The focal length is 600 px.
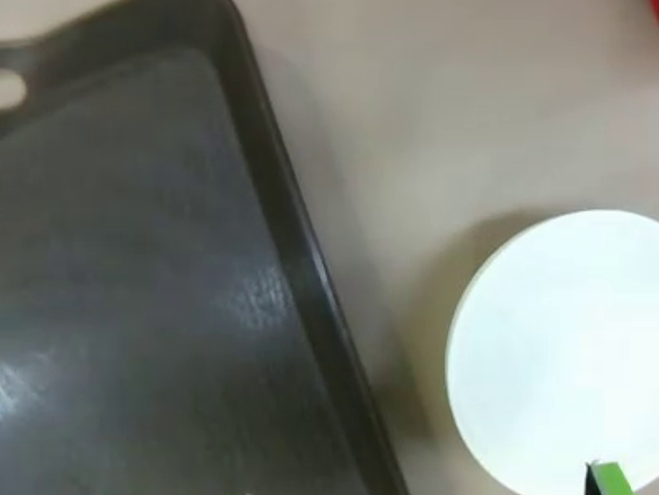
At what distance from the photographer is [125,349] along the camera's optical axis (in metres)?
0.23

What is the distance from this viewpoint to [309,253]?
0.779 ft

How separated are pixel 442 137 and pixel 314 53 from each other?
6.2 cm

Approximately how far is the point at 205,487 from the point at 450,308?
0.426 feet

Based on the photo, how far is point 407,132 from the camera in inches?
9.47

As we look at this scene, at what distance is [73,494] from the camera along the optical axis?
23.3 centimetres

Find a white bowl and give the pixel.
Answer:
(590,356)

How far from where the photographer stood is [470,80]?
0.24 m

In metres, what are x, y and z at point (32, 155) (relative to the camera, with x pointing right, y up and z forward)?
(-0.121, 0.038, 0.223)

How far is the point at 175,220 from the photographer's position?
23.2cm

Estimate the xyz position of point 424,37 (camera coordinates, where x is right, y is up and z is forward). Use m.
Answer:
(0.038, 0.087, 0.237)

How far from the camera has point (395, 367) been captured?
24.7 cm

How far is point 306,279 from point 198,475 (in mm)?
96

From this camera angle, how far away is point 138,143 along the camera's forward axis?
0.23 meters

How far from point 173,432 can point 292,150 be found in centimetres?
12.5
